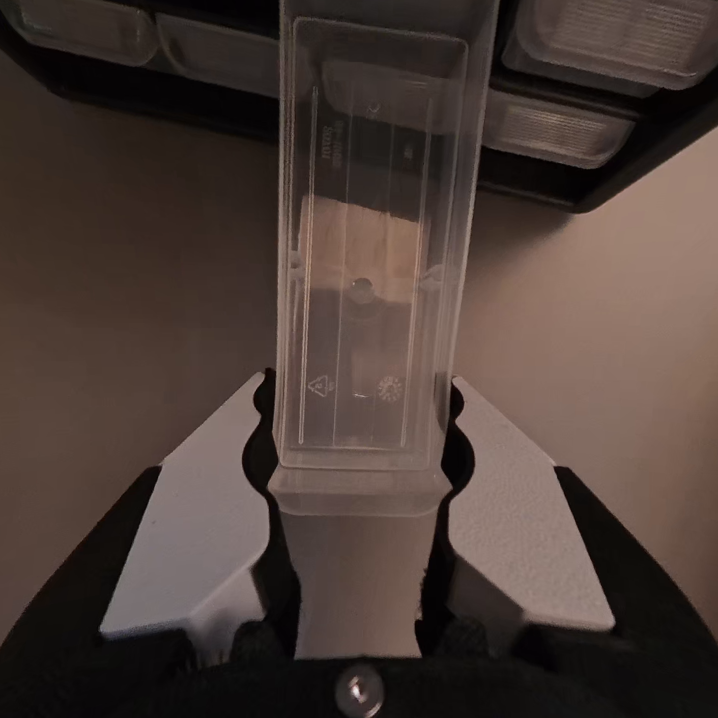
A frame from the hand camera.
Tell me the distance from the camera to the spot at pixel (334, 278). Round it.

0.15 metres

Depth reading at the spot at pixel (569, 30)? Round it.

0.12 metres

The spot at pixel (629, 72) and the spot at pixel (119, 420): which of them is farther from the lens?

the spot at pixel (119, 420)

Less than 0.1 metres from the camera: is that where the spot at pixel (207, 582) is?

yes

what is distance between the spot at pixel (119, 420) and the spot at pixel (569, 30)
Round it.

0.24 metres

